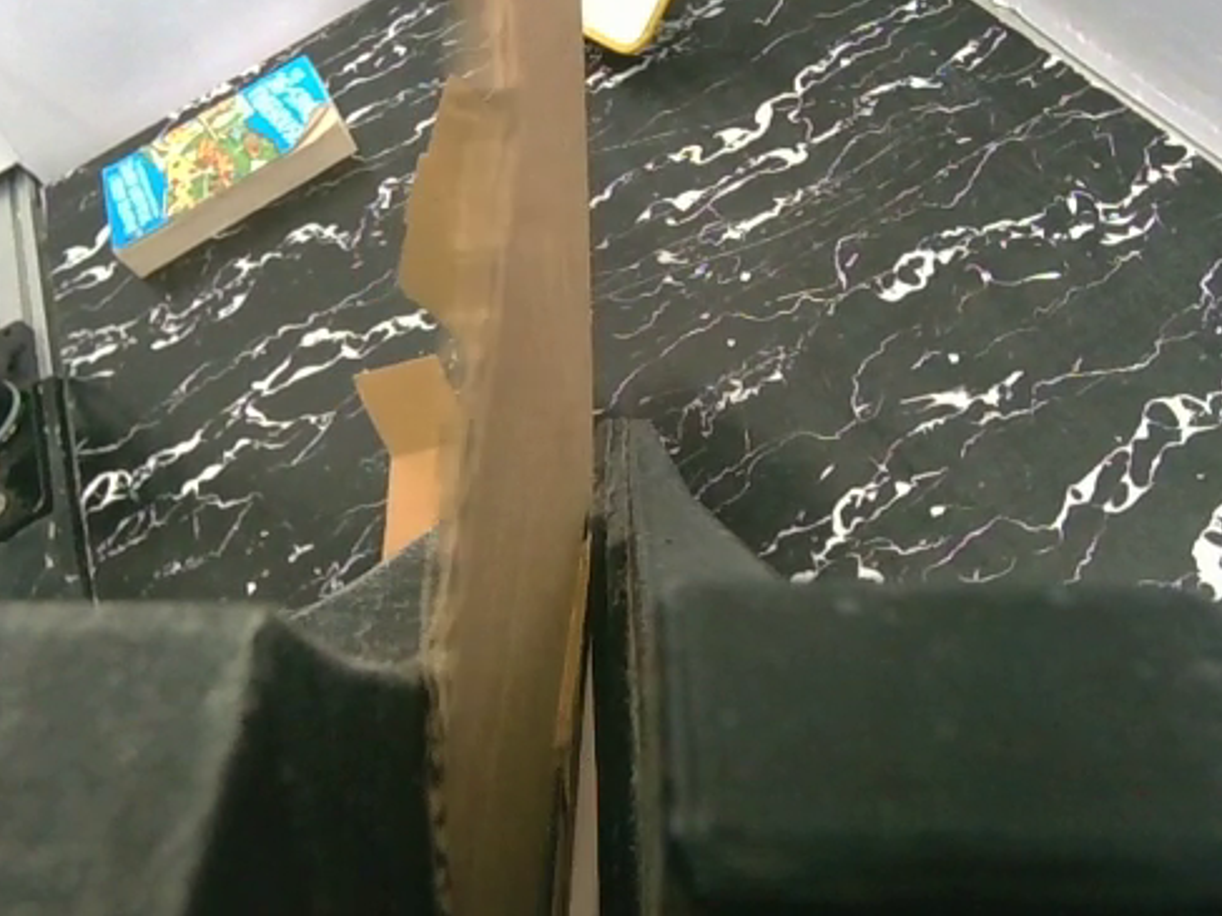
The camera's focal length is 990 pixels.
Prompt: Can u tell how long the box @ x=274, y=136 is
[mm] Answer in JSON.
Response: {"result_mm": 197}

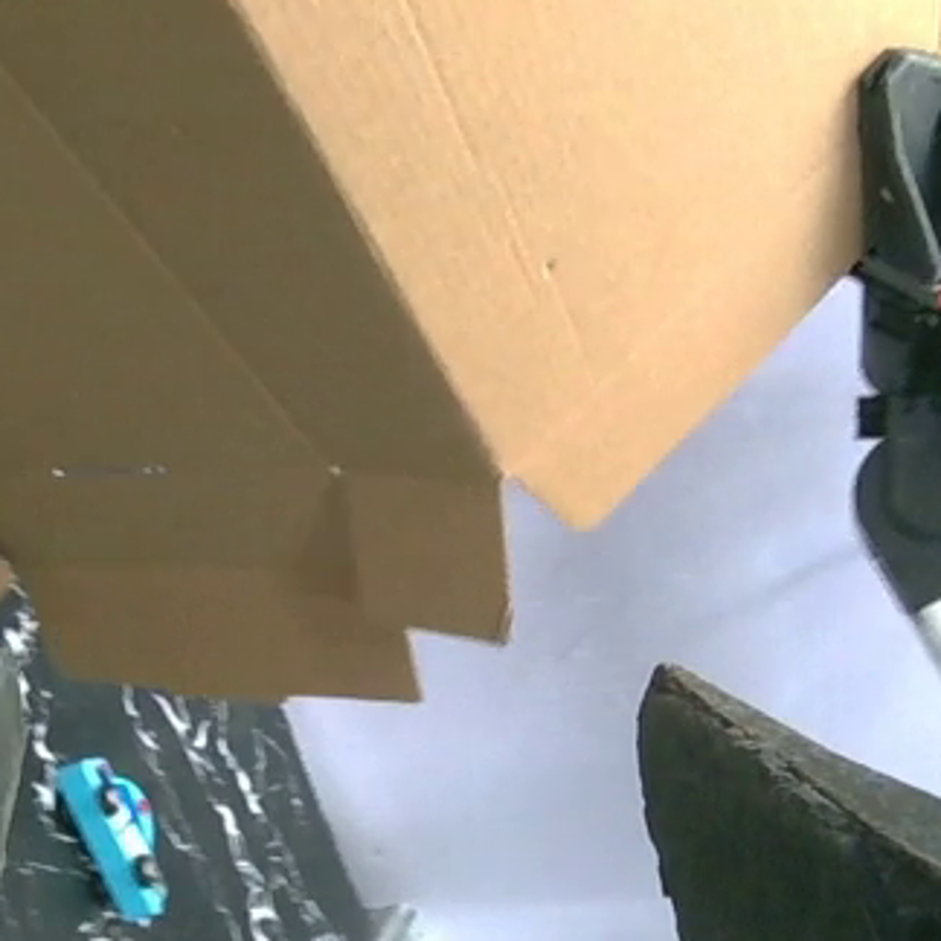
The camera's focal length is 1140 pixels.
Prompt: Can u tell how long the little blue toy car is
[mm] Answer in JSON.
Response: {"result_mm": 85}

